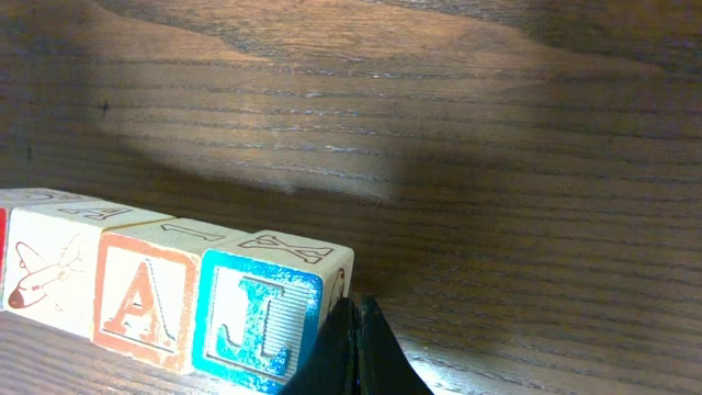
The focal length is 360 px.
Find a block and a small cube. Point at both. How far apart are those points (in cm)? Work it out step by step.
Block: pixel (276, 274), depth ≈ 7.8 cm
Small cube: pixel (57, 230), depth ≈ 9.1 cm
Difference in the image plane ≈ 6.0 cm
Depth difference = 9.1 - 7.8 = 1.3 cm
Distance = √(difference in the image plane² + depth difference²) = √(6.0² + 1.3²) = 6.1 cm
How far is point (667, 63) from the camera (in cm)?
8.4
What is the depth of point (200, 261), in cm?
8.2
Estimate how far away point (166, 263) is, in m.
0.083
